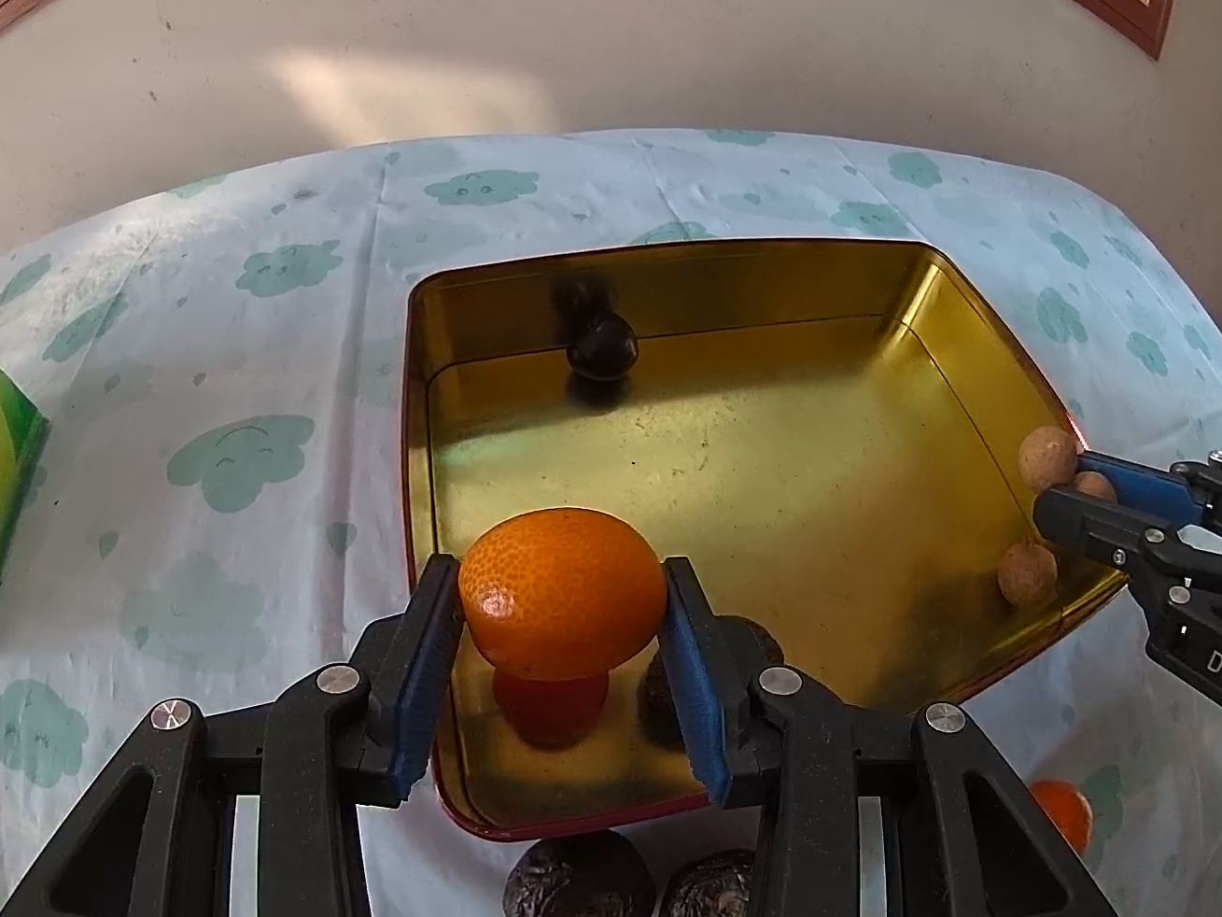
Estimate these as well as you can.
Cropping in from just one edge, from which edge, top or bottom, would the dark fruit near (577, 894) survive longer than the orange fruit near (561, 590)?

top

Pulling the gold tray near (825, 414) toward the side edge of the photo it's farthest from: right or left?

left

